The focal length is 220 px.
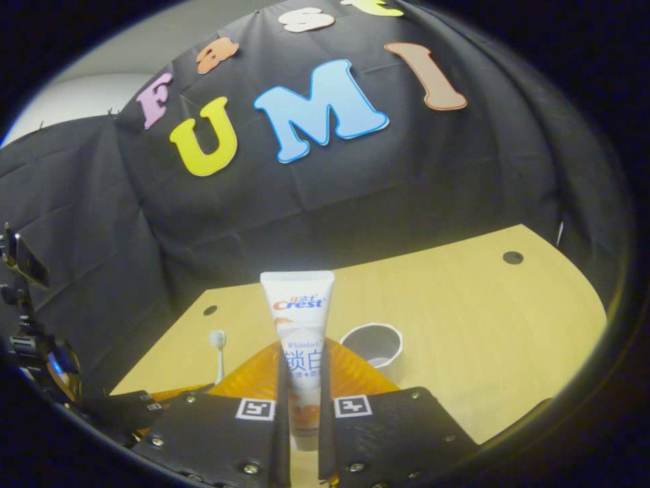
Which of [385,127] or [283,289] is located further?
[385,127]

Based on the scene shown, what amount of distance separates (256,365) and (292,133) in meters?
0.659

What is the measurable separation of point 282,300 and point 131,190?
1.152 m

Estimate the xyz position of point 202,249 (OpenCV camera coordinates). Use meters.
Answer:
(-0.507, 0.022, 0.801)

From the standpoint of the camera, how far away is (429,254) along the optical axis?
1.676 ft

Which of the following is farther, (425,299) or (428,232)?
(428,232)

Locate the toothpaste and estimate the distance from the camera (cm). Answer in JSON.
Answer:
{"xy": [298, 318], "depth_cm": 12.1}

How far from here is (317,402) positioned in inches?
4.12

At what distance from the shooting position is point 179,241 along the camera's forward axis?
815mm

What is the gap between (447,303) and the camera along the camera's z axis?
33.6 centimetres

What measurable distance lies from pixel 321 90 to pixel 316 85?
28 millimetres

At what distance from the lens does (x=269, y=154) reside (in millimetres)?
614

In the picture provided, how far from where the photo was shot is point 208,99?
0.565 m

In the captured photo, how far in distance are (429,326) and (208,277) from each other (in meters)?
0.882

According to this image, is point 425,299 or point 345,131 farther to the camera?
point 345,131

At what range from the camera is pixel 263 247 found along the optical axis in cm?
73.8

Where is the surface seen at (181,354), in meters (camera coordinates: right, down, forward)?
(-0.333, 0.300, 0.371)

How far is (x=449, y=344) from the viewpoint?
25.4 cm
